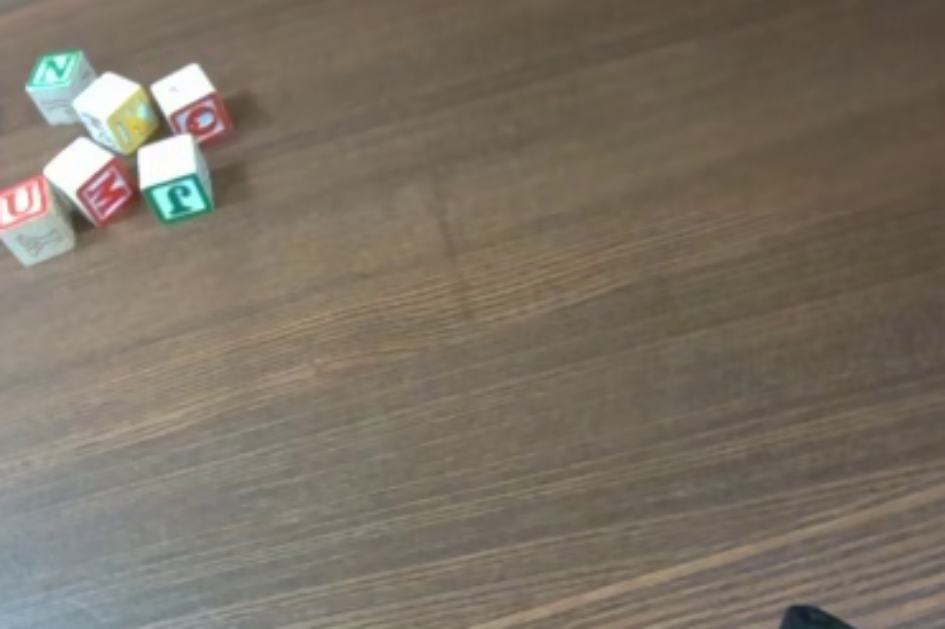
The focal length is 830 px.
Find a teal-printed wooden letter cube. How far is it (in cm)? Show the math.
Pixel: (171, 166)
Opposite edges: (163, 140), (186, 218)
Size in the image = √((186 − 163)² + (218 − 140)²) = 81 px
Actual size ≈ 4.2 cm
Distance = focal length × actual size / size in the image = 830 × 4.2 / 81 = 43.0 cm
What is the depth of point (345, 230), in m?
0.41
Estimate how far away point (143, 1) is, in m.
0.56
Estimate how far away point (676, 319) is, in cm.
35.0
